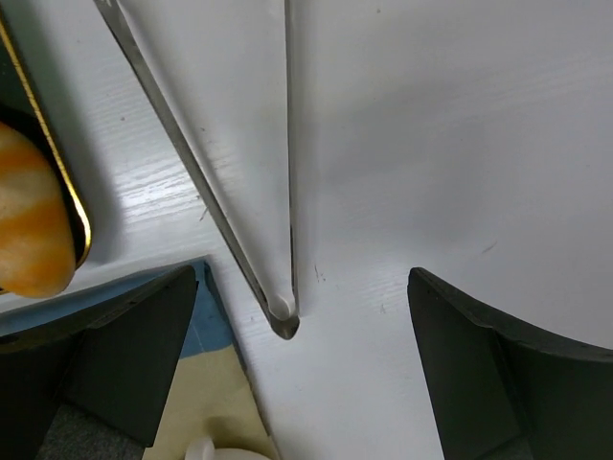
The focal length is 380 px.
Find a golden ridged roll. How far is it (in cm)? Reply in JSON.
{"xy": [36, 246], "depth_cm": 20.0}
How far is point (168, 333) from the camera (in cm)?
12.3
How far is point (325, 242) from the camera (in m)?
0.255
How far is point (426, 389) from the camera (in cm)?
29.0
